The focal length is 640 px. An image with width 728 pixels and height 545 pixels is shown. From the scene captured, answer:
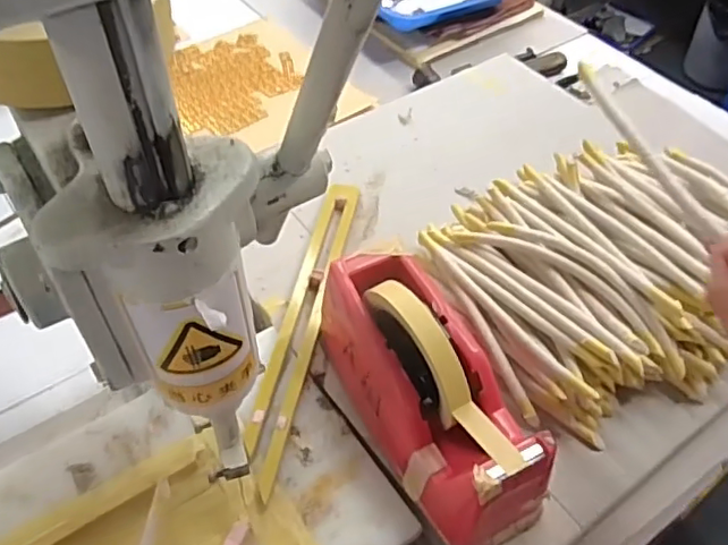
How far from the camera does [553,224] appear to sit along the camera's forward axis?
0.528 m

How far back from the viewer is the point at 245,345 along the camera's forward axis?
31.1cm

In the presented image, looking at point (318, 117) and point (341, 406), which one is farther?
point (341, 406)

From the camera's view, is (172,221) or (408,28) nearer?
(172,221)

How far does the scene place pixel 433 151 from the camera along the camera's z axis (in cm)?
67.2

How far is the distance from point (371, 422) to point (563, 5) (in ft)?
6.515

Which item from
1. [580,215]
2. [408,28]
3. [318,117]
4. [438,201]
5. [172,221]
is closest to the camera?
[172,221]

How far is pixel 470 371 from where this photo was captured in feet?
1.397

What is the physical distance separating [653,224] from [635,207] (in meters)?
0.021

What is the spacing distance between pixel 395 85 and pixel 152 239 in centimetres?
64.2

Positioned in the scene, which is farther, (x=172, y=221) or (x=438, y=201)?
(x=438, y=201)

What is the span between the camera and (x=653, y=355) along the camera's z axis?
18.15 inches

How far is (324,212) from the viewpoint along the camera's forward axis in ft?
1.981

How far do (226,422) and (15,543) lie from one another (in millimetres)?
160

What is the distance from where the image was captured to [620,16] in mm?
2136

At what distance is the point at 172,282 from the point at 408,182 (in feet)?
1.386

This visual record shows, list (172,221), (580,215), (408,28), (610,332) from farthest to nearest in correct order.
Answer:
(408,28), (580,215), (610,332), (172,221)

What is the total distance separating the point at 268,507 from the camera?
43.1 cm

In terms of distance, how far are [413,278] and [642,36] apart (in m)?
1.973

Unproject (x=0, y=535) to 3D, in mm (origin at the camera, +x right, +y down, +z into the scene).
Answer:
(-234, 170, 407)

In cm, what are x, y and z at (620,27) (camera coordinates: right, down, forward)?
(82.4, -78.7, 210.4)

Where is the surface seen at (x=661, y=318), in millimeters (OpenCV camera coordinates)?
(214, 33, 469)

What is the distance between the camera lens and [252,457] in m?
0.449
